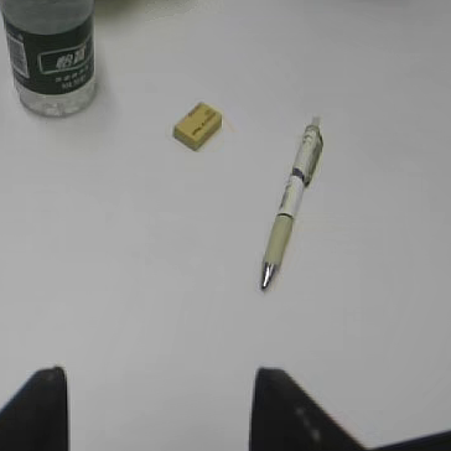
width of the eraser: 0.023 meters.
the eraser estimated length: 0.035 meters.
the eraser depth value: 0.431 meters.
